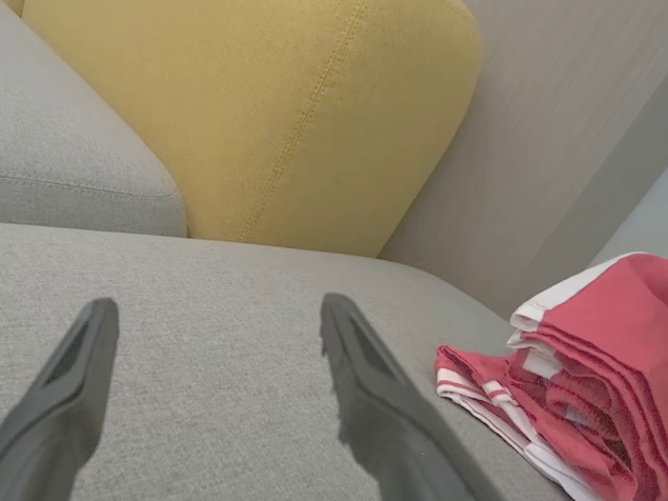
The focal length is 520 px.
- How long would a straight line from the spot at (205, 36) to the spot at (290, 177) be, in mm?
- Approximately 242 mm.
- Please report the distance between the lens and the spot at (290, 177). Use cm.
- About 61.9 cm.
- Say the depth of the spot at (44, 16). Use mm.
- Roughly 1076 mm from the viewpoint.
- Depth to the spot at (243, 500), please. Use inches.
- Somewhere near 7.8 in.
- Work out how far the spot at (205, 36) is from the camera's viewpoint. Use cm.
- Somewhere near 68.0 cm.
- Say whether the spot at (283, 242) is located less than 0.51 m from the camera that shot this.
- No.
